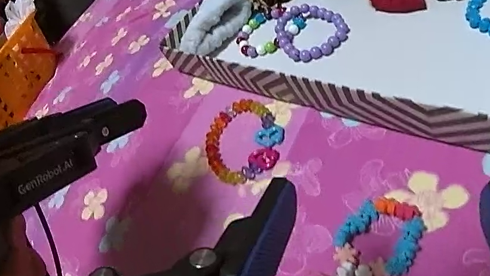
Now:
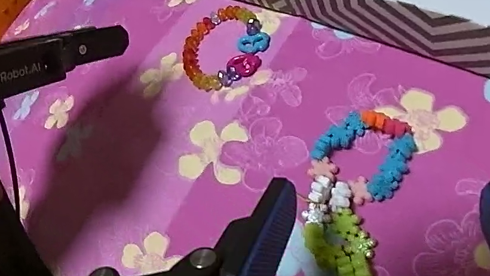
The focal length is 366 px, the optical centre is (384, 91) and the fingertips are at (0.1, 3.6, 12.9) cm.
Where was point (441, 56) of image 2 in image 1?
[441, 138]
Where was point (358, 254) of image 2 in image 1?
out of view
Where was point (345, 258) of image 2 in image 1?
out of view
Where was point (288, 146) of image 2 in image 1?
[313, 234]
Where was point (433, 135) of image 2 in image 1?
[439, 214]
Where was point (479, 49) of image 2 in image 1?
[473, 131]
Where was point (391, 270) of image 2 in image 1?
out of view
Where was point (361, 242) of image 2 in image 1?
out of view
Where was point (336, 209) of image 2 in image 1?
out of view
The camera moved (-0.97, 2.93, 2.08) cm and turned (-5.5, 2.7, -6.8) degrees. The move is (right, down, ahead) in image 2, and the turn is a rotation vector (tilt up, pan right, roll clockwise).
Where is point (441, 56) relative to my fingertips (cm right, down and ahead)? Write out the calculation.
In image 1: (441, 138)
Lens distortion: small
Without the rotation = (441, 138) rotated by (5.5, -2.7, 6.8) degrees = (419, 108)
Shift in y = 108 - 56 = 52 px
Pixels from centre = 108 - 91 = 17 px
Depth = (focal length × move down - pixels from centre × move ahead) / shift = (366 × 2.93 - 17 × 2.08) / 52 = (1072.38 - 35.36) / 52 = 1037.02 / 52 = 19.9 cm
Right of the camera = (x - centre x) × depth / focal length = (441 - 384) × 19.9 / 366 = 3.1 cm
Down from the camera = (y - centre y) × depth / focal length = (56 - 91) × 19.9 / 366 = -1.9 cm
Offset = (right, down, depth) - fingertips = (3.1, -1.9, 19.9) - (0.1, 3.6, 12.9) = (3.0, -5.5, 7.0) cm
Between the fingers? no
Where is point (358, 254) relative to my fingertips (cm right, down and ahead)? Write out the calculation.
In image 1: out of view, so can't triangulate
Depth ≈ 13.8 cm
Right of the camera ≈ -1.1 cm
Down from the camera ≈ 6.6 cm
Offset = (right, down, depth) - fingertips = (-1.1, 6.6, 13.8) - (0.1, 3.6, 12.9) = (-1.2, 3.0, 0.9) cm
Between the fingers? no
